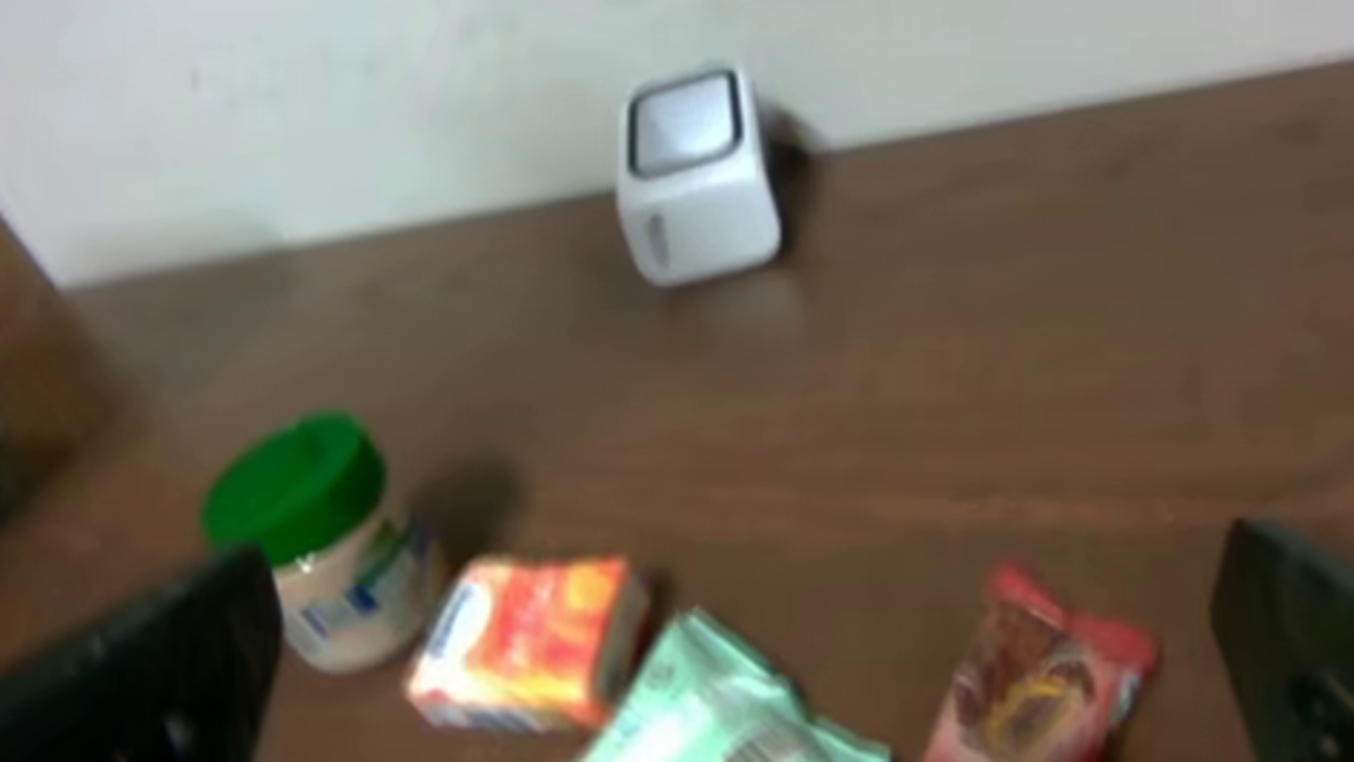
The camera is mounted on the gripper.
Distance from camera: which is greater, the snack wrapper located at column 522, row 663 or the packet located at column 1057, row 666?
snack wrapper
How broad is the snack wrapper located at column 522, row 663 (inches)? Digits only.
2.9
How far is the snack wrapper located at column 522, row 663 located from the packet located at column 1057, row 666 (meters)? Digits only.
0.169
